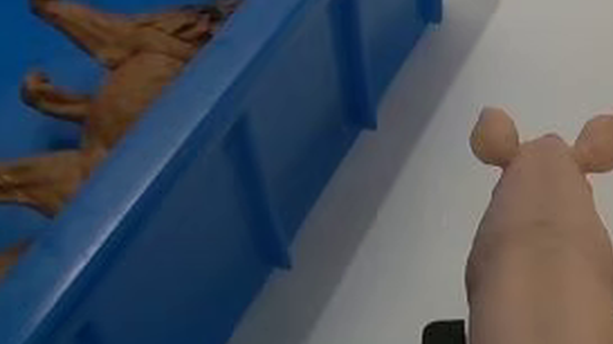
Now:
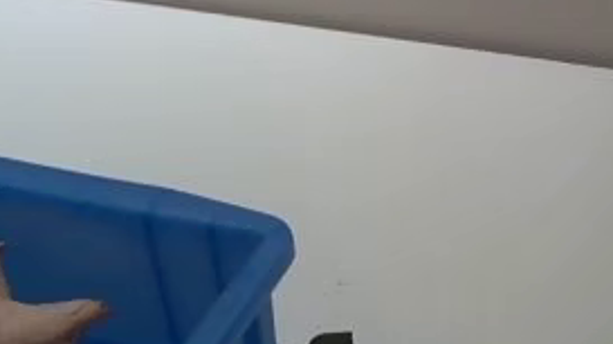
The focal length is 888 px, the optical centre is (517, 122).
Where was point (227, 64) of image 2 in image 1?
out of view
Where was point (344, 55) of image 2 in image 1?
out of view
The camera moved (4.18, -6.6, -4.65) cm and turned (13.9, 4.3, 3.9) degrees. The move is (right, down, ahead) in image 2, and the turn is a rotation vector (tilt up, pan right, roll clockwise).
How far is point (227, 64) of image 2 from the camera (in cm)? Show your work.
Match in image 1: out of view, so can't triangulate
Depth by eye ≈ 51.5 cm
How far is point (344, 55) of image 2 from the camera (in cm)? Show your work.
Match in image 1: out of view, so can't triangulate
Depth by eye ≈ 52.8 cm
